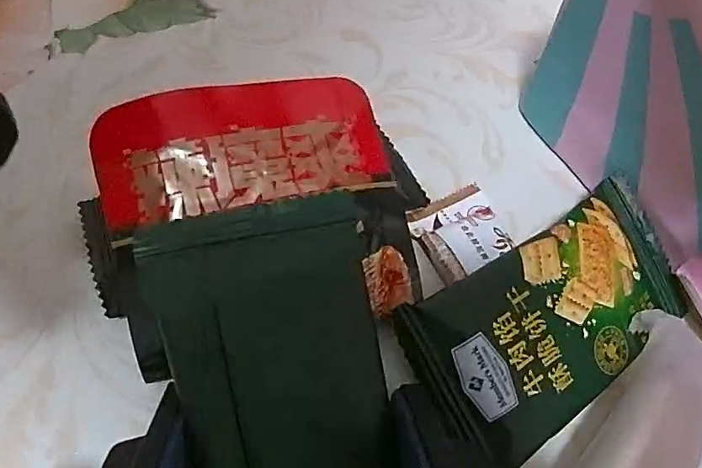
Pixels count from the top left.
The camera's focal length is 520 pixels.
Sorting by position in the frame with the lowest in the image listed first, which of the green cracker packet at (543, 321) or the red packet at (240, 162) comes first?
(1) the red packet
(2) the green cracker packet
2
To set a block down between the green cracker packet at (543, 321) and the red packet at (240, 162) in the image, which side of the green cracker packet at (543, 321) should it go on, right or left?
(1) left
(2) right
1
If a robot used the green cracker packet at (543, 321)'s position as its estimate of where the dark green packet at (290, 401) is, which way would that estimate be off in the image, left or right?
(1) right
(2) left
1
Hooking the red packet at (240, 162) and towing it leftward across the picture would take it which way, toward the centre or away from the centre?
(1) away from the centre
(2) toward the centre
1
